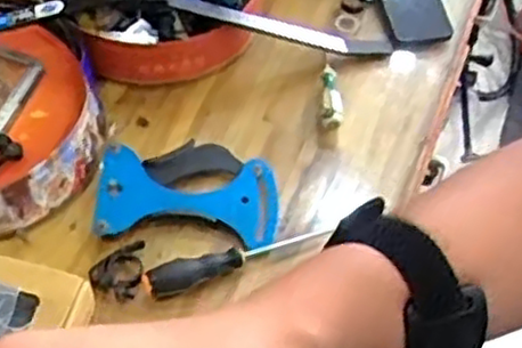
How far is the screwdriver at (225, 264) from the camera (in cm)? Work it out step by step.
Edge pixels: (150, 297), (329, 230)
Real span across the view ≈ 19.7 cm
Apparent span = √((329 − 150)² + (297 − 230)²) = 191 px
Focal length ≈ 790 px
Depth = focal length × real span / apparent span = 790 × 19.7 / 191 = 81.5 cm
